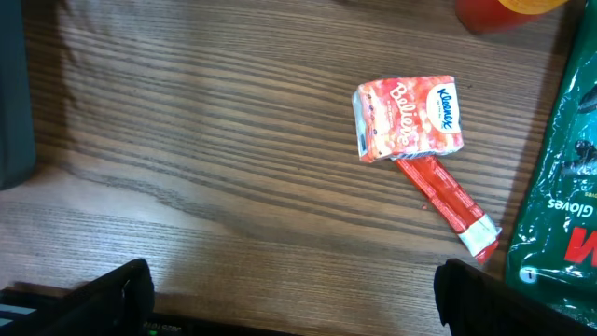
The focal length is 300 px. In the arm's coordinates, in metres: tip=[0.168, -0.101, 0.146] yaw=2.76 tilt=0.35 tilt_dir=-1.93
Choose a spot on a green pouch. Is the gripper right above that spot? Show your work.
Green pouch: at (552, 253)
Where the gripper would land: (299, 189)
Error right in the picture ≈ 0.207 m
Error up in the picture ≈ -0.049 m
Picture right, in the arm's axes = (cos(yaw), sin(yaw)) = (cos(2.76), sin(2.76)) = (-0.928, 0.372)
Picture up, in the arm's axes = (-sin(yaw), cos(yaw)) = (-0.372, -0.928)
Move = error right × picture right + error up × picture up = 0.207 × (-0.928, 0.372) + (-0.049) × (-0.372, -0.928) = (-0.174, 0.122) m
Goal = tip + move = (0.168, -0.101) + (-0.174, 0.122) = (-0.006, 0.021) m
Length of the move = √((-0.174)² + 0.122²) = 0.213 m
Lined up (within 0.02 m)? 0.213 ≥ 0.02, so no
